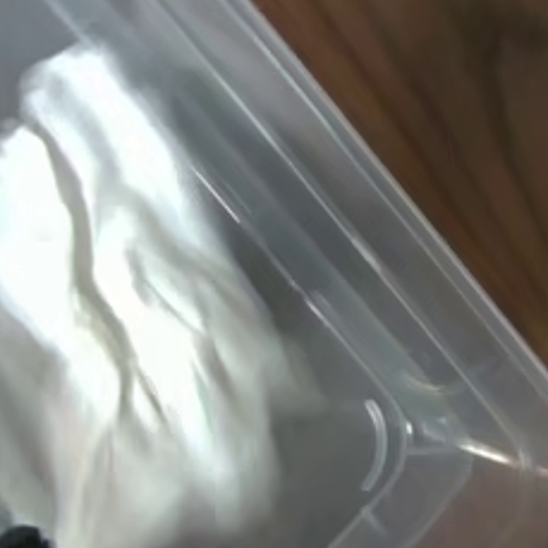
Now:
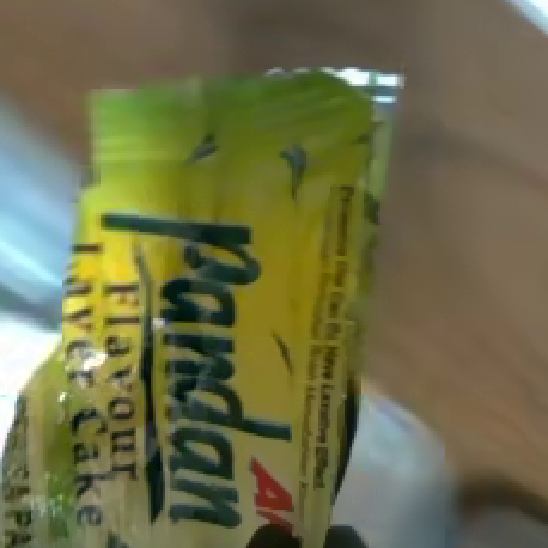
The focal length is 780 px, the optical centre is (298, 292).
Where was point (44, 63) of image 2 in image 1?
[294, 26]
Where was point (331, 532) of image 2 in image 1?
on the gripper
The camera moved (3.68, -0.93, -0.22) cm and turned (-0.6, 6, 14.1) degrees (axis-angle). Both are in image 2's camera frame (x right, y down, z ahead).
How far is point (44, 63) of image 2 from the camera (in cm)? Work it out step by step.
Same point in image 1: (294, 26)
Lens distortion: small
With the camera's turn undone = (294, 26) rotated by (0.6, -6, -14.1) degrees = (146, 33)
Disparity in x = 146 - 44 = 102 px
Pixels from centre = 146 - 298 = -152 px
Depth = (focal length · move right - pixels from centre · move ahead) / disparity = (780 · 3.68 - (-152) · (-0.22)) / 102 = (2870.4 - 33.44) / 102 = 2836.96 / 102 = 27.8 cm
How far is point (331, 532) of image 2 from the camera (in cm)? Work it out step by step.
Same point in image 1: it moves with the camera, so can't triangulate
Depth by eye ≈ 8.7 cm
